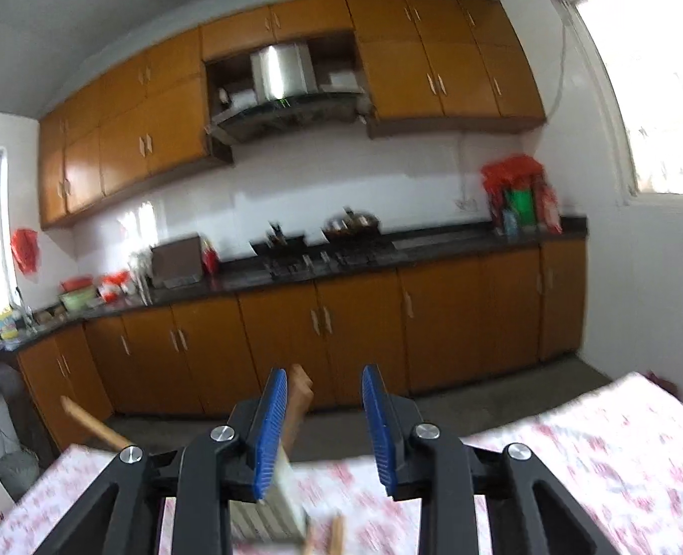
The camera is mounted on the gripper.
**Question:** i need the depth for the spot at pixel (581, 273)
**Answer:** about 138 centimeters

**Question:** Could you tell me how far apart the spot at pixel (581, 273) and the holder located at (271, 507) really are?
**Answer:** about 186 centimeters

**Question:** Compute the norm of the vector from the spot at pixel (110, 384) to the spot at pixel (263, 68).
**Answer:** about 216 centimeters

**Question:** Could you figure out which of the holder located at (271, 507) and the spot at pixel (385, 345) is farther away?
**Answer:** the spot at pixel (385, 345)

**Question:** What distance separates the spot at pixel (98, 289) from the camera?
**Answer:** about 185 centimeters

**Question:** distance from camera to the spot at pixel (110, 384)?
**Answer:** about 150 centimeters

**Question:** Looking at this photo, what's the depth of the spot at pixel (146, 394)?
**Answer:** about 150 centimeters

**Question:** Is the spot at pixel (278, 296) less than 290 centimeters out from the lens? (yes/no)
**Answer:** yes

